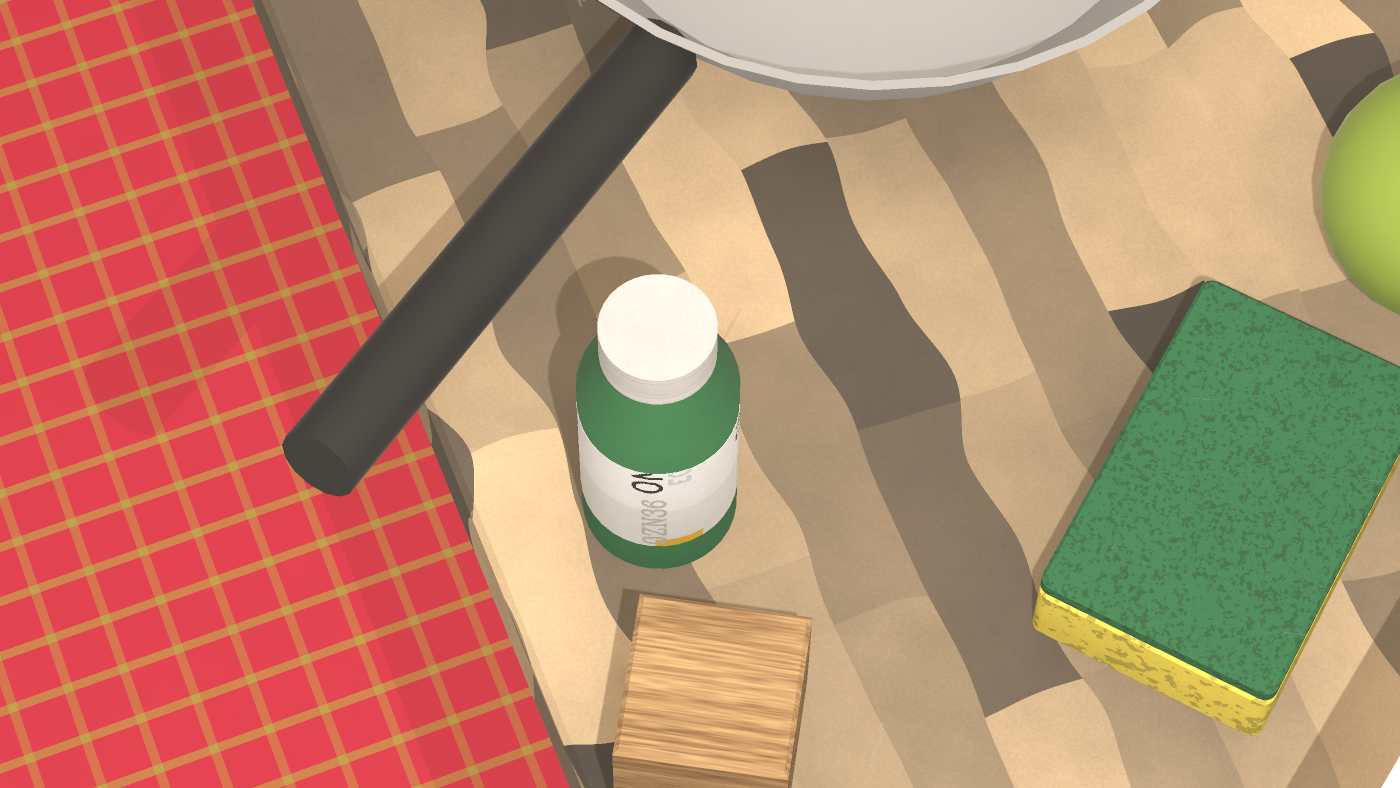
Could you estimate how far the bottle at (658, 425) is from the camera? It's about 92.0 cm away.
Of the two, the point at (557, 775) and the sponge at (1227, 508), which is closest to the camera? The sponge at (1227, 508), I think.
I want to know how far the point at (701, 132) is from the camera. About 105.1 cm from the camera.
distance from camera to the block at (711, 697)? About 92.5 cm from the camera.
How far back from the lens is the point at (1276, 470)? It's about 96.8 cm away.
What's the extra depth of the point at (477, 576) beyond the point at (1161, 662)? The point at (477, 576) is 85.9 cm farther back.
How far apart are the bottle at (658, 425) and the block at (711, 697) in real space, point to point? That's roughly 7.0 cm.
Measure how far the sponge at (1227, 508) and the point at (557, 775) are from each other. approx 84.6 cm
